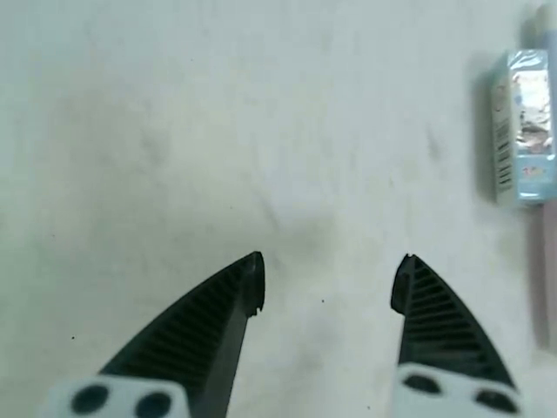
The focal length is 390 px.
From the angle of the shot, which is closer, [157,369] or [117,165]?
[157,369]

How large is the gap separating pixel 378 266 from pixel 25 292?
6.41 inches

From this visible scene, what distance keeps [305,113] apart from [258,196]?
0.045m

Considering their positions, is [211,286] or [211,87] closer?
[211,286]

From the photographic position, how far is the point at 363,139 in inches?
7.22

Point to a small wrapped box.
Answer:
[522, 140]

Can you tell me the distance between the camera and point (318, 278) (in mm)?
176

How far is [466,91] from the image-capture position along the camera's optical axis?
18.2 cm

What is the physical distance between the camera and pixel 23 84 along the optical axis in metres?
0.196

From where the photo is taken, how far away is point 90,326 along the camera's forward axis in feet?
0.592

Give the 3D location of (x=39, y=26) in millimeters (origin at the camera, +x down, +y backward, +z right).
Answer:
(-94, -202, -128)

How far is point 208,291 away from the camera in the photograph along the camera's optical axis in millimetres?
112

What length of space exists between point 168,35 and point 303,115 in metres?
0.079

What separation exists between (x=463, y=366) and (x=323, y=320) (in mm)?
94

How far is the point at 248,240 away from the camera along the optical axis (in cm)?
18.2

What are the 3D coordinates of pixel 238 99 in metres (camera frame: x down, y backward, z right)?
(-0.053, -0.189, -0.024)

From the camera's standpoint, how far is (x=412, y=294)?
10.8 centimetres

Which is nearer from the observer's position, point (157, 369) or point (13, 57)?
point (157, 369)
